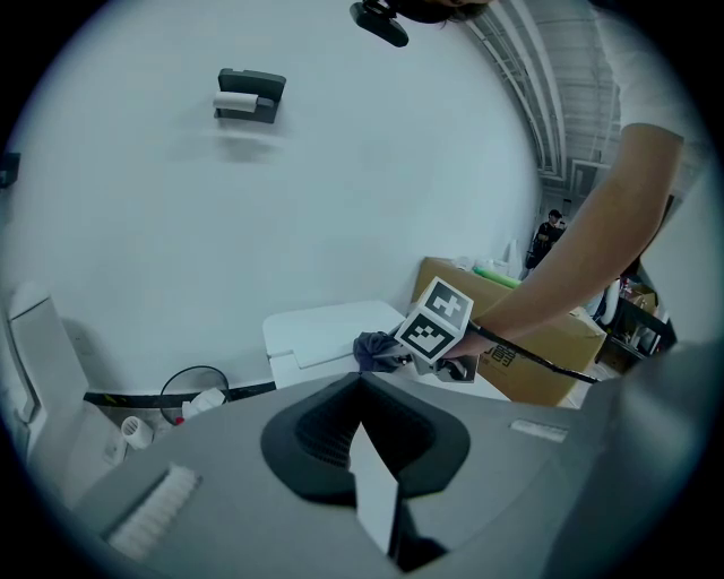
How far from the camera would you say the point at column 341, row 295 is (cm)?
65.9 cm
Is it more than 20 cm from the camera to the point at column 326, row 182? Return a boolean.
true
In terms of depth, which comes first from the camera: the point at column 223, row 224 or the point at column 232, row 338?
the point at column 223, row 224
Which is nearest the camera out of the point at column 298, row 337 and the point at column 326, row 236?
the point at column 298, row 337
So how far away from us is the point at column 499, row 394 in this picture (cm)?
27.2 cm
